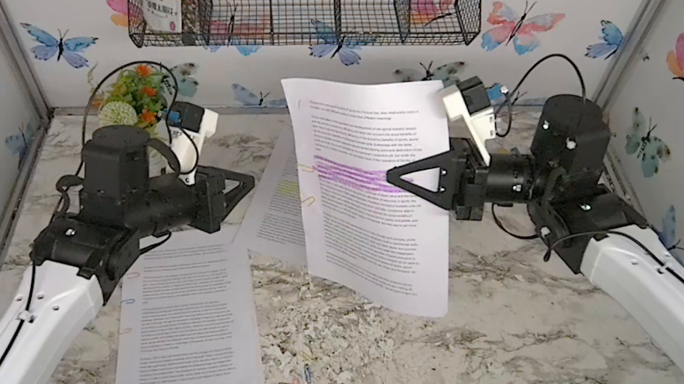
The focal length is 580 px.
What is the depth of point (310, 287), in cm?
97.6
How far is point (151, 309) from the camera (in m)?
0.946
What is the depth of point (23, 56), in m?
1.144
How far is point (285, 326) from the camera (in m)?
0.931
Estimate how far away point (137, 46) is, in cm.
96.1
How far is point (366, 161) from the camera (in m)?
0.682
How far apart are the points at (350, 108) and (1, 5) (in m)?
0.739
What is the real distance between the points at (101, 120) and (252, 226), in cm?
32.0
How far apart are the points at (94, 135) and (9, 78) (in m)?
0.678
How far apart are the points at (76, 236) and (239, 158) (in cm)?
61.2
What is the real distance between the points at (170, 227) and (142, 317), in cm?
34.8
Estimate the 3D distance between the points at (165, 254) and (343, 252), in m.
0.372
